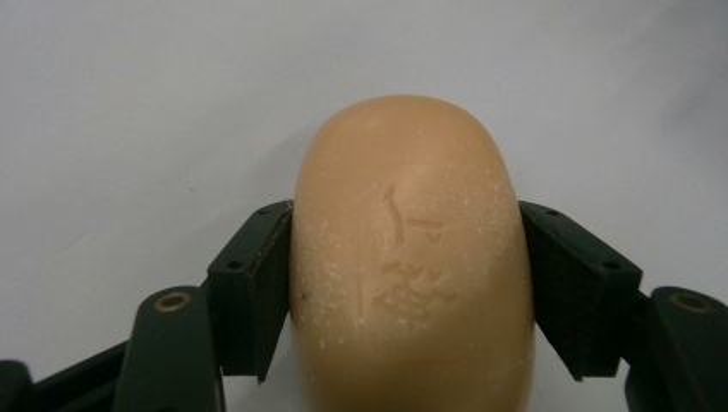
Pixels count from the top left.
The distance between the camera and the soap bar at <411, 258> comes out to 7.3 cm.
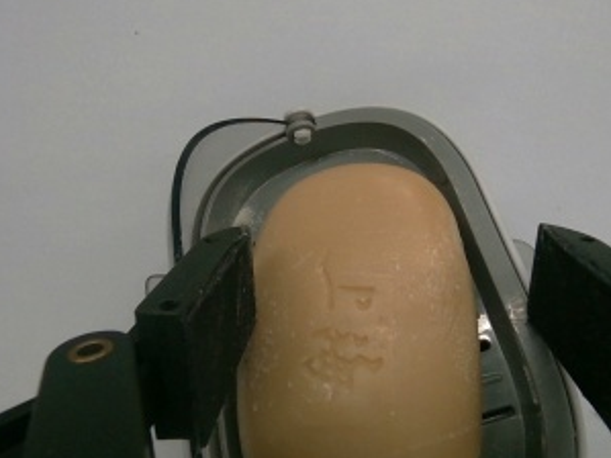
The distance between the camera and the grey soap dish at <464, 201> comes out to 11.3 cm.
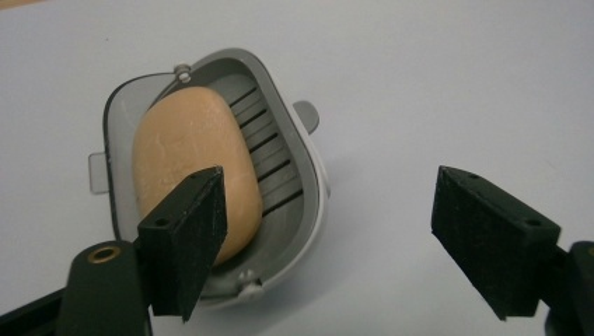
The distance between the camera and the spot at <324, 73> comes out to 23.7 cm.
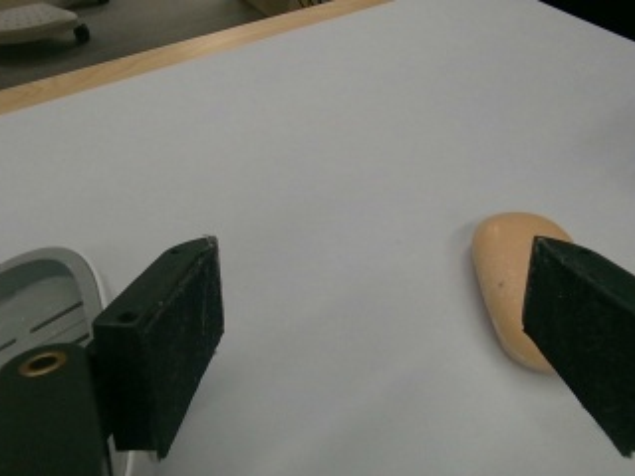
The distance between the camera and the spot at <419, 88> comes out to 35.2 cm.
